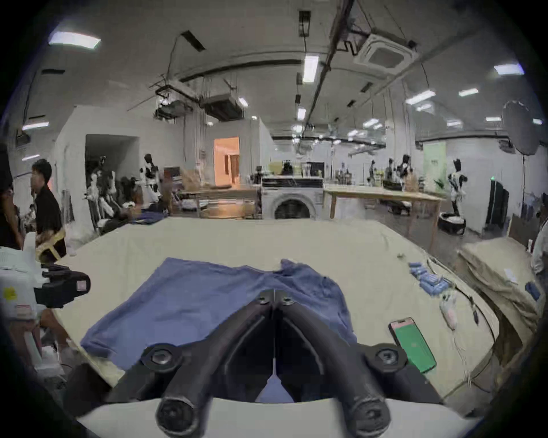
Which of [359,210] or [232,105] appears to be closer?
[359,210]

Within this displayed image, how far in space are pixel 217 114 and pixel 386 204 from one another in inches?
245.23

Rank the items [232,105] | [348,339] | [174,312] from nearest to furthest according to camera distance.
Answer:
[348,339]
[174,312]
[232,105]

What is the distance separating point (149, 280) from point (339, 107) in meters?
9.82

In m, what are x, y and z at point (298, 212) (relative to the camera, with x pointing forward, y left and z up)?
(1.568, -0.241, 0.058)

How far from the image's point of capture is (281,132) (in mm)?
7691

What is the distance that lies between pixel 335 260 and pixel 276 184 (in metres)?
1.02

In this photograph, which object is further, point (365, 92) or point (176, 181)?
point (365, 92)

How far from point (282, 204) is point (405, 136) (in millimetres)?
6424

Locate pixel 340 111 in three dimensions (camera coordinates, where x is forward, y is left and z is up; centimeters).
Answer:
(702.5, -358.9, 579.1)

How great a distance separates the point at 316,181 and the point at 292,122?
7653 mm

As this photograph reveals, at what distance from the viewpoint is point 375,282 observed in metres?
0.43

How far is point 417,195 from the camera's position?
145.8 centimetres

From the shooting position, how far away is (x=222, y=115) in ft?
16.46

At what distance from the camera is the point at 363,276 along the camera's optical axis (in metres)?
0.47

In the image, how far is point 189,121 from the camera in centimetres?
501.4

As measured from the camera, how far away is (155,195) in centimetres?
318.5

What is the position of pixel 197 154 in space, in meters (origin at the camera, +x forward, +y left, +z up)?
(5.543, 2.938, 2.513)

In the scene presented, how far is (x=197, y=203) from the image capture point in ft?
6.22

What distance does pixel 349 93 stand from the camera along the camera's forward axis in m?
5.92

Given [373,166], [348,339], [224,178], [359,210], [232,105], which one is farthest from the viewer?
[224,178]

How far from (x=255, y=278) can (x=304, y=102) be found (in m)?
9.40
